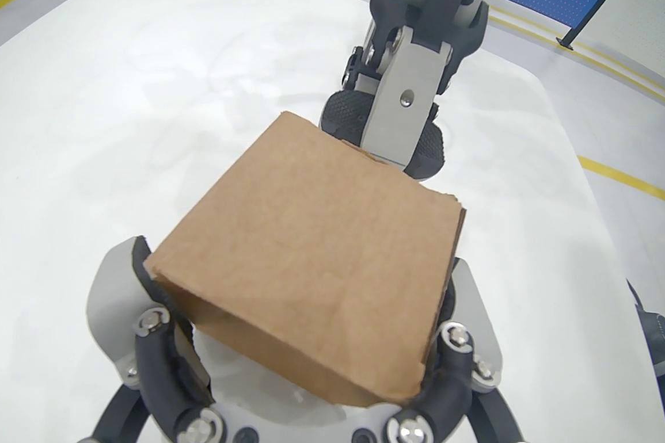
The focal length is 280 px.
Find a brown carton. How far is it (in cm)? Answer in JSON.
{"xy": [312, 261], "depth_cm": 8.2}
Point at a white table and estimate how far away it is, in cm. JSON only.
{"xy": [72, 111], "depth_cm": 18.8}
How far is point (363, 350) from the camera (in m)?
0.074
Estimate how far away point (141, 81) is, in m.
0.216
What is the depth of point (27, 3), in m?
1.245
